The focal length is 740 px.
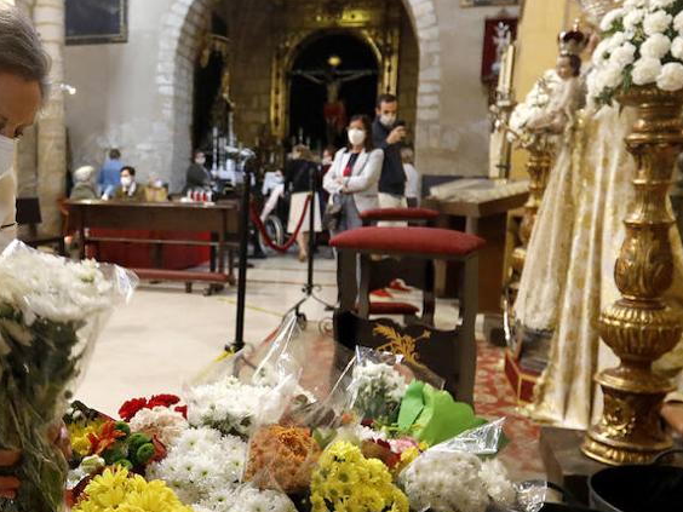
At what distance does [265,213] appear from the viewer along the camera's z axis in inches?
445

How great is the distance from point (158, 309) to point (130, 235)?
7.51 ft

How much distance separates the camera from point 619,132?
10.9ft

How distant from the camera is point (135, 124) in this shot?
38.9ft

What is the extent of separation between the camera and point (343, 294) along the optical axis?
148 inches

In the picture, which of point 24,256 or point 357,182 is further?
point 357,182

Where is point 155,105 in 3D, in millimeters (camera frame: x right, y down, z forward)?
(-3072, -2443, 11816)

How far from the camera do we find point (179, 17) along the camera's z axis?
11.7 meters

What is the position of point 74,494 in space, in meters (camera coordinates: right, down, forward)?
(-0.43, 0.38, 1.11)

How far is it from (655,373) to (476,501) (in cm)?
164

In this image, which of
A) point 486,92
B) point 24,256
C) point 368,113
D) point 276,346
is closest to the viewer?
point 24,256

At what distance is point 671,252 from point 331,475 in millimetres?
1547

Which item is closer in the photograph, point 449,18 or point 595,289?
point 595,289

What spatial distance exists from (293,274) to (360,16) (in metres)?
8.12

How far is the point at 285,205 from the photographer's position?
40.2ft

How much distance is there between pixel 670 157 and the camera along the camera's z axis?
2.39 meters

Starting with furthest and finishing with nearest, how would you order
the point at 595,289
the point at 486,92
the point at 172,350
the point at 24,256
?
the point at 486,92, the point at 172,350, the point at 595,289, the point at 24,256

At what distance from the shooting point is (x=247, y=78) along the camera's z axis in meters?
15.4

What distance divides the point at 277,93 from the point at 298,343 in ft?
46.4

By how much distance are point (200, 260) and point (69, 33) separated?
567 centimetres

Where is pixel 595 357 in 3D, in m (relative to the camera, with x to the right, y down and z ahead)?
(1.05, 0.44, 3.38)

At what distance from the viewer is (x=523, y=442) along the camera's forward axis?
3.09m

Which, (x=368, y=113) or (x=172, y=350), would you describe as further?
(x=368, y=113)
